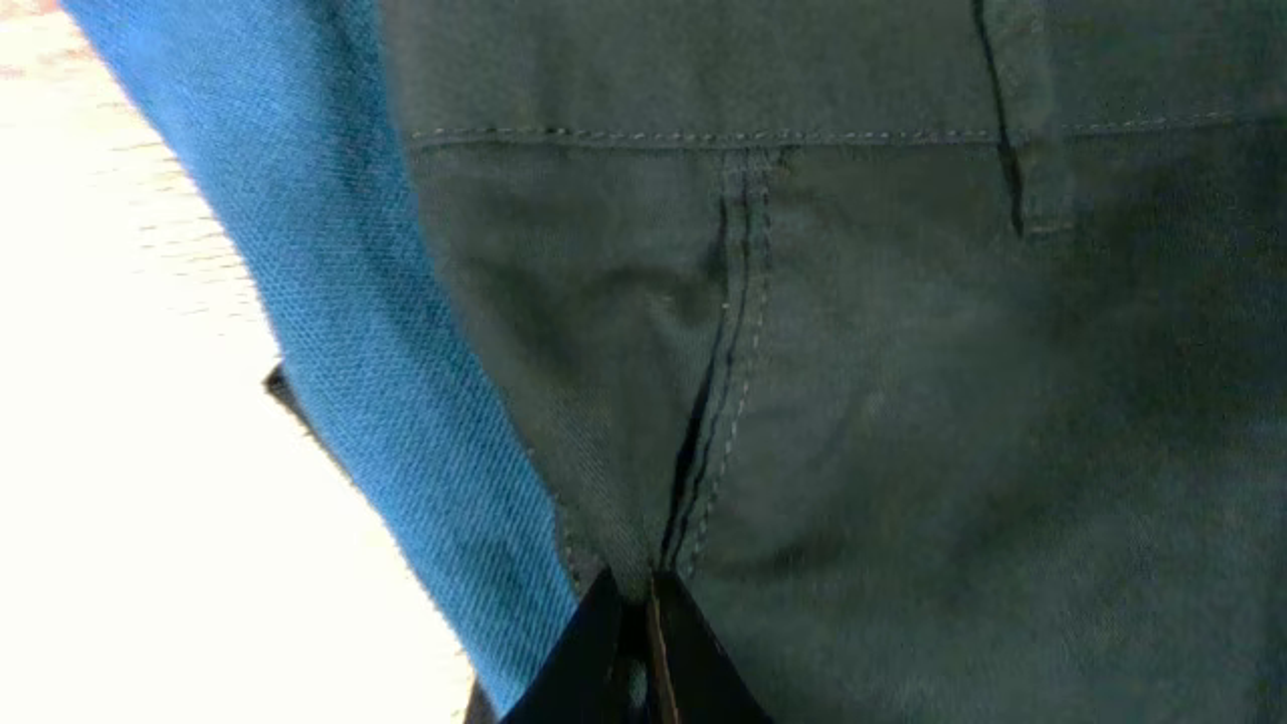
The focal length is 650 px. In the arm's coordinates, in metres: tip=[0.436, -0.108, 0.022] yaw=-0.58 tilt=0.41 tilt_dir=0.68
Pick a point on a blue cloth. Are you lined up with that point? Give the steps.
Blue cloth: at (302, 242)
Going straight down, the gripper lands at: (619, 542)
Gap right in the picture ≈ -0.048 m
Gap up in the picture ≈ 0.052 m
Picture right, in the arm's axes = (cos(yaw), sin(yaw)) = (cos(-0.58), sin(-0.58)) = (0.836, -0.548)
Picture up, in the arm's axes = (-sin(yaw), cos(yaw)) = (0.548, 0.836)
Move = gap right · picture right + gap up · picture up = -0.048 · (0.836, -0.548) + 0.052 · (0.548, 0.836) = (-0.012, 0.070) m
New position = tip + move = (0.436, -0.108) + (-0.012, 0.070) = (0.424, -0.038) m
Distance to move = √((-0.012)² + 0.070²) = 0.071 m
Lined up (within 0.02 m)? 0.071 ≥ 0.02, so no
